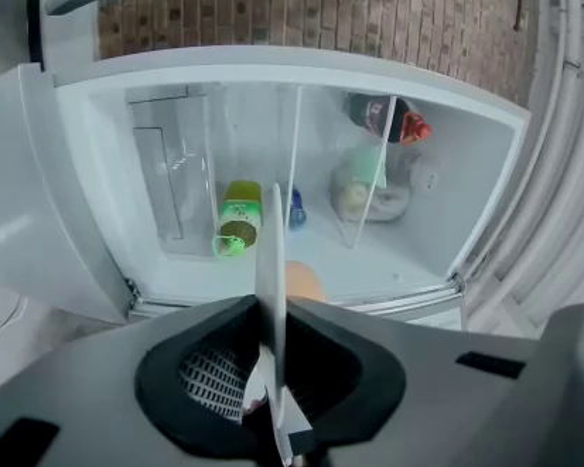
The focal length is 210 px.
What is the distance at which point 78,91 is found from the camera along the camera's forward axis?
0.505 feet

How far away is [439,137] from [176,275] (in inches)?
29.96

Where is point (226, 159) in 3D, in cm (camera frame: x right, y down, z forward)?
(-21.7, -24.7, 66.1)

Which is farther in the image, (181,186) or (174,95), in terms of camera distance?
(181,186)

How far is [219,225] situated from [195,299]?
0.174 metres

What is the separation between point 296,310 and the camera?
0.312ft

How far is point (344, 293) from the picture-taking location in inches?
19.71

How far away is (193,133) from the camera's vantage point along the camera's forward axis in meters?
0.325

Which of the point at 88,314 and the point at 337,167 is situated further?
the point at 337,167

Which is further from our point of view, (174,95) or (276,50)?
(174,95)

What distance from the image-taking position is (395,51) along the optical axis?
595 mm

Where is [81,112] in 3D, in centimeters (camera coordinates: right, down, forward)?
(-28.2, -15.1, 17.4)

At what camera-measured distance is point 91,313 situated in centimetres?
35.9

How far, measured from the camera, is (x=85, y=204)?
25.3cm

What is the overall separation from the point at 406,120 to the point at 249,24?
1.923 ft

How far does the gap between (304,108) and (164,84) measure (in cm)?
50.8

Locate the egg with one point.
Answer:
(303, 280)

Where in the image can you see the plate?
(273,242)

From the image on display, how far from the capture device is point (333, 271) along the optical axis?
553 millimetres
